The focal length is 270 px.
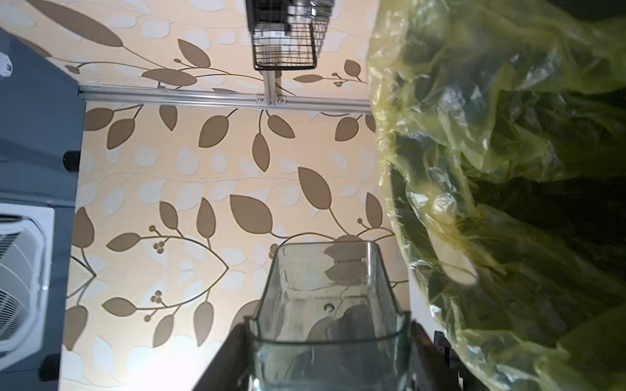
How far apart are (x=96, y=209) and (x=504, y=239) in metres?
1.031

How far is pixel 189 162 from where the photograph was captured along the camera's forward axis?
87.7 cm

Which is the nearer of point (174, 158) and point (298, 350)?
point (298, 350)

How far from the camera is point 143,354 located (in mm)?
800

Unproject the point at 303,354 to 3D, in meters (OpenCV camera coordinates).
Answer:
(-0.002, 0.042, 0.078)

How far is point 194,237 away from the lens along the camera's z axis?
0.847m

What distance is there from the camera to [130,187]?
86.7 cm

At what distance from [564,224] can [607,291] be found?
75 millimetres

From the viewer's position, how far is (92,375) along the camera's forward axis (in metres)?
0.791

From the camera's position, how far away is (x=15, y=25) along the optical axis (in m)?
0.653

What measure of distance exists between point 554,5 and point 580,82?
0.127ft

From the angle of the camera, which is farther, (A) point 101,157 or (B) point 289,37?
(A) point 101,157

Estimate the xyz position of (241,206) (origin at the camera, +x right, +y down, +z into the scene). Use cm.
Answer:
(-21.8, 3.1, 86.2)

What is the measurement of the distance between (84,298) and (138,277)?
0.493ft

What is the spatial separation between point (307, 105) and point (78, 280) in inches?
32.47

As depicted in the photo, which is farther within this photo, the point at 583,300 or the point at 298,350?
the point at 583,300

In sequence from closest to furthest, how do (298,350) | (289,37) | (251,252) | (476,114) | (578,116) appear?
(298,350) → (476,114) → (578,116) → (289,37) → (251,252)

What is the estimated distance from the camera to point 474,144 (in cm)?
15.4

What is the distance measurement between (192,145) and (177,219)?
220mm

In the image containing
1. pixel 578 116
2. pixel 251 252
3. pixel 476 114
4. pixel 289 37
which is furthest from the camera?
pixel 251 252

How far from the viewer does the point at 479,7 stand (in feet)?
0.455

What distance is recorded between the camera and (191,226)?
85.2cm

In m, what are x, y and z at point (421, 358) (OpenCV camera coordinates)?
(0.031, 0.042, 0.076)
